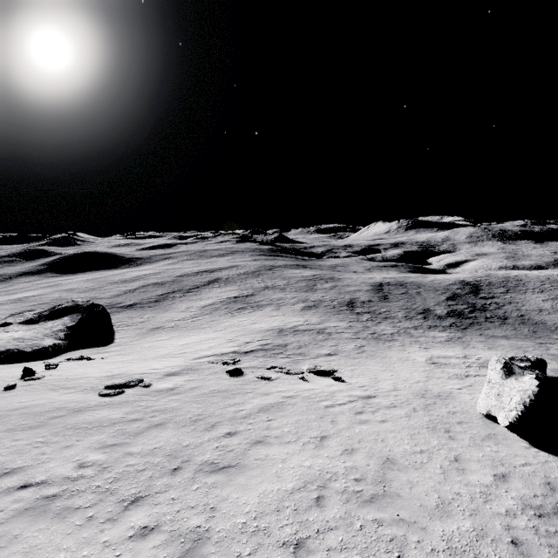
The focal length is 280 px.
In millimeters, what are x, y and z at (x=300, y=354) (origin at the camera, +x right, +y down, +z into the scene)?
(1847, 6521, 24125)

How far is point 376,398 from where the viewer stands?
13.5 metres

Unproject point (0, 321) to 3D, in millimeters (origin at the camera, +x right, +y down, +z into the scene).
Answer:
(-42434, 6441, 42500)

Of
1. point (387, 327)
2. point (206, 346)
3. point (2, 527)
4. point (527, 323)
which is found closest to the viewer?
point (2, 527)

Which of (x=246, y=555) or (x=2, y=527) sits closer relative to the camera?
(x=246, y=555)

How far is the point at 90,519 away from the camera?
6.31 meters

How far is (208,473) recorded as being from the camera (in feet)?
25.9

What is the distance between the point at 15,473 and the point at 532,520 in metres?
13.3

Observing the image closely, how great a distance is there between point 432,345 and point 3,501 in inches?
1242

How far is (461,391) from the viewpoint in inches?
594

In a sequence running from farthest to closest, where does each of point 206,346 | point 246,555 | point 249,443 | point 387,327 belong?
1. point 387,327
2. point 206,346
3. point 249,443
4. point 246,555

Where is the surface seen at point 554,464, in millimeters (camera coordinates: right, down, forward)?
(8345, 5603, 8438)

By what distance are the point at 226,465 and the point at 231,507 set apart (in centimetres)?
168

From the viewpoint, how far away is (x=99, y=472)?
7848mm

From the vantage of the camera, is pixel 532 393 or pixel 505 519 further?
pixel 532 393

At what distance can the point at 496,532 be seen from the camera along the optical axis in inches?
240

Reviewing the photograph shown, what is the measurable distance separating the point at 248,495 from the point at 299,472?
1.64 metres

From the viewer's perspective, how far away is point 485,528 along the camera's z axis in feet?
20.3

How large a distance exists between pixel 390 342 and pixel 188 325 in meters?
28.4

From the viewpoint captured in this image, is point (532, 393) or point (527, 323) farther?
point (527, 323)

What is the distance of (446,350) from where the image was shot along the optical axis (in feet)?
89.5

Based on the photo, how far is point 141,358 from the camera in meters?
23.8

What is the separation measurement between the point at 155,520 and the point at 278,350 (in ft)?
62.7
